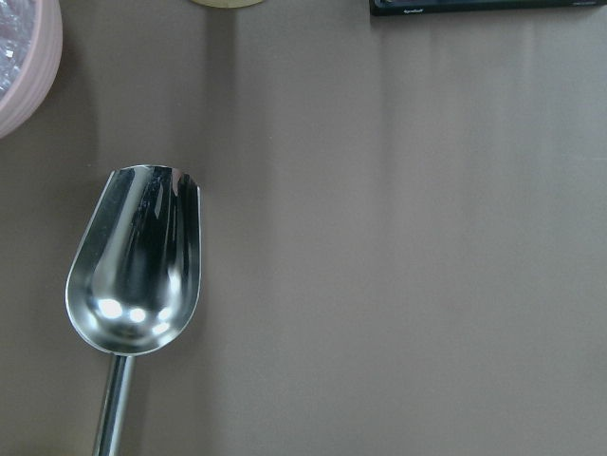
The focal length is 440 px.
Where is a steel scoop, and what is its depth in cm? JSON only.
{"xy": [134, 280], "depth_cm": 33.3}
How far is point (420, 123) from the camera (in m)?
0.373
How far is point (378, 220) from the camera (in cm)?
37.5
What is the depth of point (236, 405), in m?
0.375
